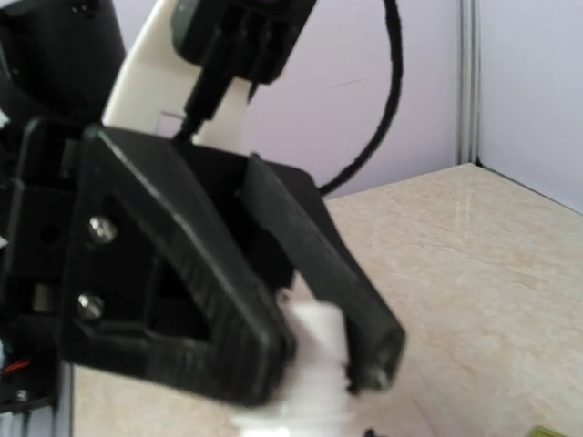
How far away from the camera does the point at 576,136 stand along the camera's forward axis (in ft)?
2.091

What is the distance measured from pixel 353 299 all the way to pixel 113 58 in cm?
15.4

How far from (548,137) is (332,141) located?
36.0cm

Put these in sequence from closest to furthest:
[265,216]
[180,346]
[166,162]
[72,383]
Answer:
[180,346], [166,162], [265,216], [72,383]

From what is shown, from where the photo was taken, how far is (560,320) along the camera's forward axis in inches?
17.26

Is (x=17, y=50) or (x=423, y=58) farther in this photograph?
(x=423, y=58)

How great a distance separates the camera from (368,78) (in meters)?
0.762

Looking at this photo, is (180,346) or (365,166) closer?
(180,346)

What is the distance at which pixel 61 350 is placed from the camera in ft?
0.381

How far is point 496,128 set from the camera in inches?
31.62

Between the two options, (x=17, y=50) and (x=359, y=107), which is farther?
(x=359, y=107)

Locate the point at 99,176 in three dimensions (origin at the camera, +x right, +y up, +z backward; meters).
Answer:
(-0.046, 0.011, -0.110)

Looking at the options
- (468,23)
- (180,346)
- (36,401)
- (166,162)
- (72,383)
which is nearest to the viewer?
(180,346)

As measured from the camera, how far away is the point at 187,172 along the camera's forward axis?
112 millimetres

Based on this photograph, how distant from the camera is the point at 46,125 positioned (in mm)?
123

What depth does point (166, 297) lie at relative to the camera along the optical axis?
13.5cm

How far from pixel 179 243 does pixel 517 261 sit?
21.60 inches

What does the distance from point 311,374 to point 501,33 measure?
2.669ft

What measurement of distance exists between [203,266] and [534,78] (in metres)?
0.768

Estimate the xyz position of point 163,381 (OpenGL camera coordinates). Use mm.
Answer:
(-26, -35, -94)

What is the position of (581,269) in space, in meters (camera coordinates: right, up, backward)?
(0.359, -0.062, -0.508)

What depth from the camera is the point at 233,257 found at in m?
0.088

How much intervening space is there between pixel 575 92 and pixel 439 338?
1.478 ft
